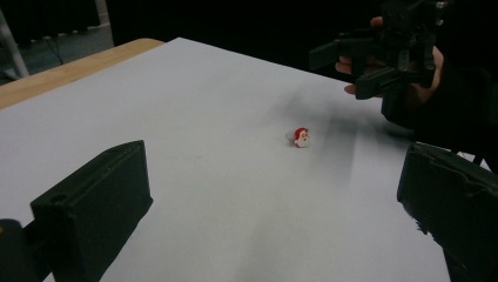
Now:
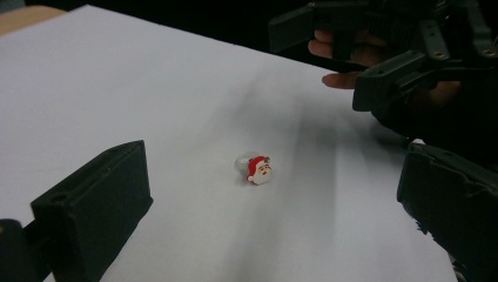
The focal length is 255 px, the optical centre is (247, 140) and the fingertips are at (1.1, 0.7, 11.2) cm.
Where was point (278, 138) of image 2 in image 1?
[314, 127]
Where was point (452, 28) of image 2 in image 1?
[420, 55]
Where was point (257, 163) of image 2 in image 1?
[300, 131]
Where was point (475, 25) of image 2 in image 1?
[426, 53]
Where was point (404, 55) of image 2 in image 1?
[384, 69]
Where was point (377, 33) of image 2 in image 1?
[380, 58]
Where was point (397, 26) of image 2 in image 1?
[390, 53]
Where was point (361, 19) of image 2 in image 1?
[369, 49]
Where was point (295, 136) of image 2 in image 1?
[326, 127]
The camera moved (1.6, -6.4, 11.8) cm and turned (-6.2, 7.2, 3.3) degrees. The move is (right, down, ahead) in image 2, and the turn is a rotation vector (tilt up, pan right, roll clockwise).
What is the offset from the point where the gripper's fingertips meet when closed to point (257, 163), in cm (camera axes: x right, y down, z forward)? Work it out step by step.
In image 1: (300, 131)
Lens distortion: small
With the camera's turn undone = (300, 131) rotated by (6.2, -7.2, -3.3) degrees = (266, 101)
Disparity in y = 101 - 163 = -62 px
Pixels from centre = 101 - 140 = -39 px
Depth = (focal length * move down - pixels from centre * move ahead) / disparity = (255 * (-6.4) - (-39) * 11.8) / (-62) = (-1632 - (-460.2)) / (-62) = -1171.8 / (-62) = 18.9 cm
Right of the camera = (x - centre x) * depth / focal length = (257 - 247) * 18.9 / 255 = 0.7 cm
Down from the camera = (y - centre y) * depth / focal length = (163 - 140) * 18.9 / 255 = 1.7 cm
From the fingertips = (right, down, depth) - fingertips = (0.7, 1.7, 18.9) - (1.1, 0.7, 11.2) = (-0.4, 1.0, 7.7) cm
Between the fingers? no
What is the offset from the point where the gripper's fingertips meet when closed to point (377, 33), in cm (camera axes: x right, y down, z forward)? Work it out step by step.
In image 1: (380, 58)
Lens distortion: small
With the camera's turn undone = (380, 58) rotated by (6.2, -7.2, -3.3) degrees = (341, 25)
Disparity in x = 341 - 377 = -36 px
Pixels from centre = 341 - 247 = 94 px
Depth = (focal length * move right - pixels from centre * move ahead) / disparity = (255 * 1.6 - 94 * 11.8) / (-36) = (408 - 1109.2) / (-36) = -701.2 / (-36) = 19.5 cm
Right of the camera = (x - centre x) * depth / focal length = (377 - 247) * 19.5 / 255 = 9.9 cm
Down from the camera = (y - centre y) * depth / focal length = (33 - 140) * 19.5 / 255 = -8.2 cm
From the fingertips = (right, down, depth) - fingertips = (9.9, -8.2, 19.5) - (1.1, 0.7, 11.2) = (8.8, -8.9, 8.3) cm
Between the fingers? no
